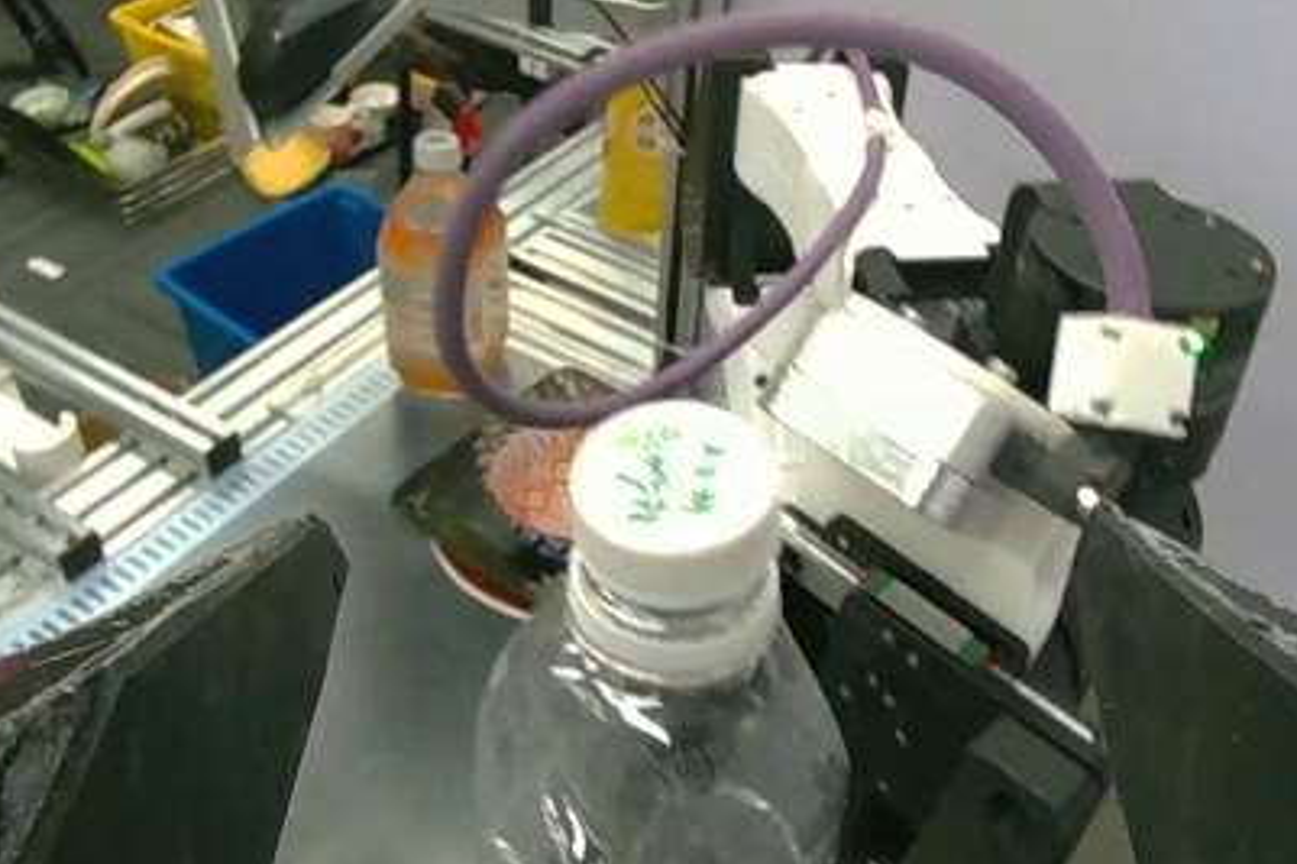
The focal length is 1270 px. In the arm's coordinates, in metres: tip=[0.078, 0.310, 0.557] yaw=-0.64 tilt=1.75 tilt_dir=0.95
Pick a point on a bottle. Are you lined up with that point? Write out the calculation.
Bottle: pixel (658, 749)
Where the gripper would land, going straight down: (669, 821)
Error right in the image ≈ -0.003 m
Error up in the image ≈ 0.007 m
Image right, in the arm's axes = (cos(yaw), sin(yaw)) = (cos(-0.64), sin(-0.64)) = (0.802, -0.597)
Image up, in the arm's axes = (-sin(yaw), cos(yaw)) = (0.597, 0.802)
Move = error right · image right + error up · image up = -0.003 · (0.802, -0.597) + 0.007 · (0.597, 0.802) = (0.002, 0.007) m
Target = tip + move = (0.078, 0.310) + (0.002, 0.007) = (0.080, 0.317) m
Length of the move = √(0.002² + 0.007²) = 0.007 m
Lined up (within 0.02 m)? 0.007 < 0.02, so yes
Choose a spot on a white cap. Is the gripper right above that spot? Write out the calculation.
White cap: pixel (671, 480)
Where the gripper would land, going straight down: (669, 821)
Error right in the image ≈ -0.005 m
Error up in the image ≈ 0.024 m
Image right, in the arm's axes = (cos(yaw), sin(yaw)) = (cos(-0.64), sin(-0.64)) = (0.802, -0.597)
Image up, in the arm's axes = (-sin(yaw), cos(yaw)) = (0.597, 0.802)
Move = error right · image right + error up · image up = -0.005 · (0.802, -0.597) + 0.024 · (0.597, 0.802) = (0.010, 0.022) m
Target = tip + move = (0.078, 0.310) + (0.010, 0.022) = (0.088, 0.332) m
Length of the move = √(0.010² + 0.022²) = 0.024 m
Lined up (within 0.02 m)? 0.024 ≥ 0.02, so no
